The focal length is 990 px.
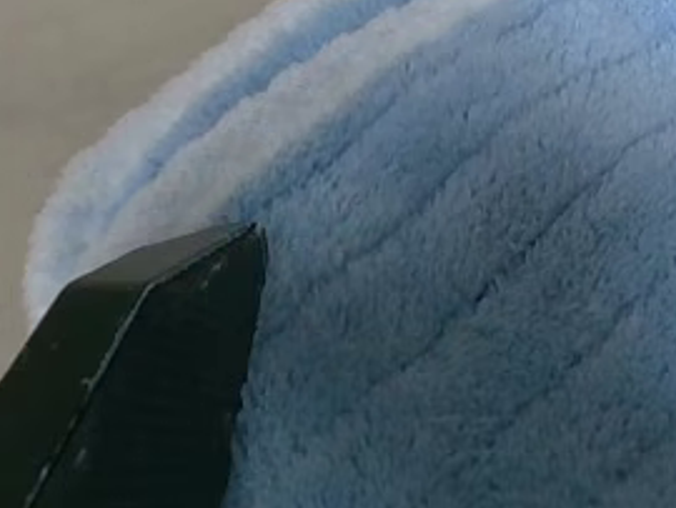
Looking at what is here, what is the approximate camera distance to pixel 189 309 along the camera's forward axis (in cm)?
8.4

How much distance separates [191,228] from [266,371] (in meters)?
0.018

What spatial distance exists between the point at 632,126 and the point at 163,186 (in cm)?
5.2

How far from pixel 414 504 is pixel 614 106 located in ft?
0.166

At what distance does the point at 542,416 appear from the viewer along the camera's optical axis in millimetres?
95

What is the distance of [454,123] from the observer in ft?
0.359

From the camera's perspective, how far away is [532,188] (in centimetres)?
10.5

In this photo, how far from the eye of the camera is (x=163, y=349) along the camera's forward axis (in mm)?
79

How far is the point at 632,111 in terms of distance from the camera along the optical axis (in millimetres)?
110

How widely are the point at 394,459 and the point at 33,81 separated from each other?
81 mm

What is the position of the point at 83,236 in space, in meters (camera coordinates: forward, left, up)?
(0.116, 0.028, 0.002)

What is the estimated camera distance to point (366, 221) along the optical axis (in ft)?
0.344

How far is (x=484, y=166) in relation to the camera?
10.7 cm

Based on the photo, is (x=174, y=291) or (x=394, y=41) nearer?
(x=174, y=291)

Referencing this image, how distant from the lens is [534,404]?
0.314 feet

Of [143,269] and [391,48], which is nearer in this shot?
[143,269]

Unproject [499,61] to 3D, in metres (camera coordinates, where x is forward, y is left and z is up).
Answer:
(0.114, -0.019, 0.023)

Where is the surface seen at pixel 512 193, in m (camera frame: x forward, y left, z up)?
(0.105, -0.019, 0.006)

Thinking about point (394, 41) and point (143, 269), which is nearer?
point (143, 269)

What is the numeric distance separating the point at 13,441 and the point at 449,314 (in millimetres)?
46
